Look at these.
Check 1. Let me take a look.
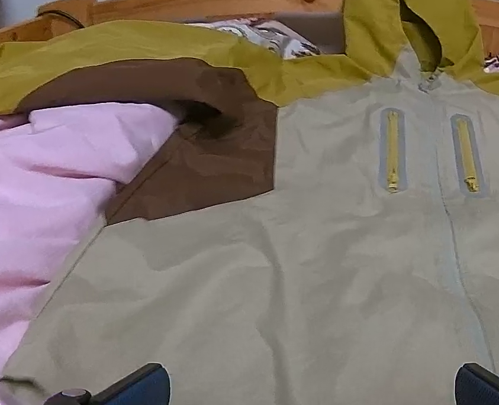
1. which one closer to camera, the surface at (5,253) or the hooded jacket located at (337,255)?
The surface at (5,253) is closer to the camera.
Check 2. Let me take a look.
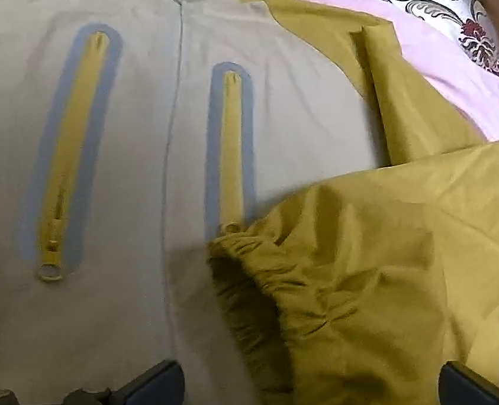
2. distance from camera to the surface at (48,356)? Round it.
It's 14 cm away.
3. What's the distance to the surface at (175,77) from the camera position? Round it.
Approximately 26 cm.
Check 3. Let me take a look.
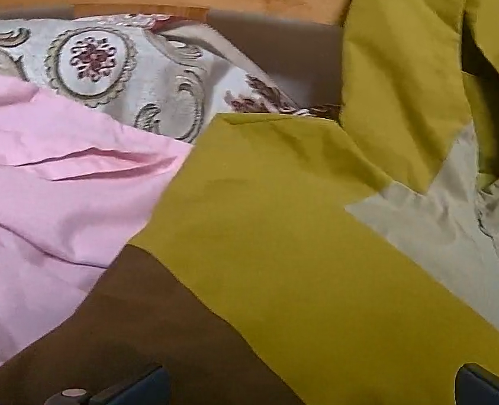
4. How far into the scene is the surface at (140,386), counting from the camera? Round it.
It's about 12 cm away.
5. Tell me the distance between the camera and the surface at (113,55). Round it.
About 30 cm from the camera.
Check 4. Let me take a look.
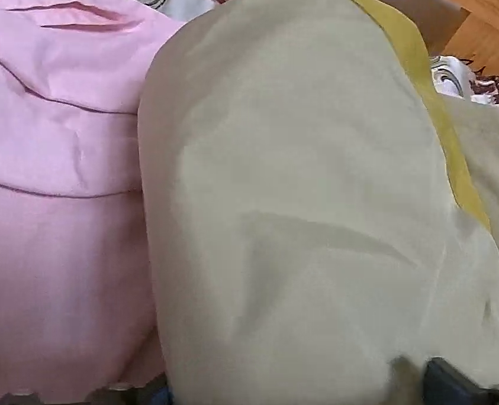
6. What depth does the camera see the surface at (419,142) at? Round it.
Approximately 16 cm.
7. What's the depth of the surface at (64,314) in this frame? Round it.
Somewhere near 18 cm.
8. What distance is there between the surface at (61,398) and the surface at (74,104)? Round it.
My estimate is 15 cm.
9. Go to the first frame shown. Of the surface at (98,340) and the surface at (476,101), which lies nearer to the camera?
The surface at (98,340), it seems.
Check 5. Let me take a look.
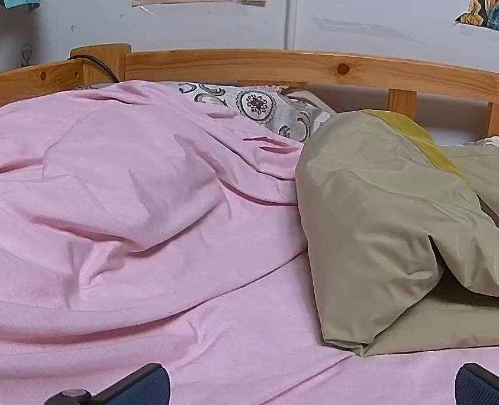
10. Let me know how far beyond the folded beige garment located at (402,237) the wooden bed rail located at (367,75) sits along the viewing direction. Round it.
Just about 41 cm.
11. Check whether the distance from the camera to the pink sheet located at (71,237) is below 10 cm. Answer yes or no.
No
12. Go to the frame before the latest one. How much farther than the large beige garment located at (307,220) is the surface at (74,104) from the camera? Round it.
Around 10 cm deeper.
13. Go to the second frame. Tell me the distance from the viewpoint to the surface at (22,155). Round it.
Around 18 cm.
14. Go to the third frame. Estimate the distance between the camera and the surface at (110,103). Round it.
I'd say 29 cm.
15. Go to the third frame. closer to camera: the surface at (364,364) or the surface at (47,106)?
The surface at (364,364) is closest.
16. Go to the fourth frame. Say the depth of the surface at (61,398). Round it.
Around 16 cm.
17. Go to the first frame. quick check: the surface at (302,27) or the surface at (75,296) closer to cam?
It looks like the surface at (75,296) is nearer.
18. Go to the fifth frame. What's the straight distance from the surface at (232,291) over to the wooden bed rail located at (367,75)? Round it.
I get 49 cm.
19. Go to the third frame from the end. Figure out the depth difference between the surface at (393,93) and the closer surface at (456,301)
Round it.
I'd say 11 cm.
